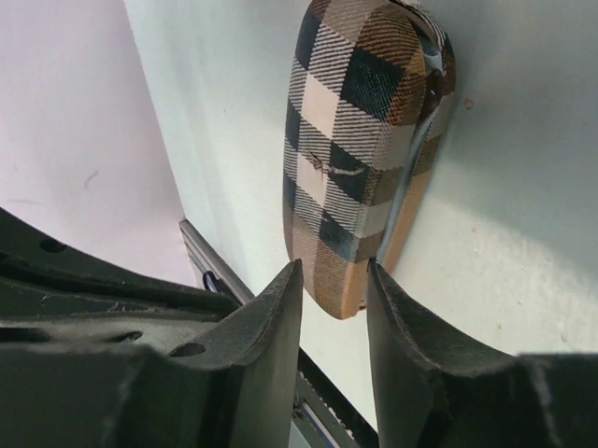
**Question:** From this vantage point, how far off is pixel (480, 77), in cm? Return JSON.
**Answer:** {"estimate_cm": 12.5}

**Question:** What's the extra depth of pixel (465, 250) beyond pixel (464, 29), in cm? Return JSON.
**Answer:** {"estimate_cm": 3.1}

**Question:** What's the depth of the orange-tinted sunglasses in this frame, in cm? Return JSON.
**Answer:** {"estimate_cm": null}

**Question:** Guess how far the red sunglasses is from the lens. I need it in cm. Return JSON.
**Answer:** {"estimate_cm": null}

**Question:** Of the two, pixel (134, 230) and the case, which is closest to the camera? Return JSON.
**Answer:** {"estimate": "case"}

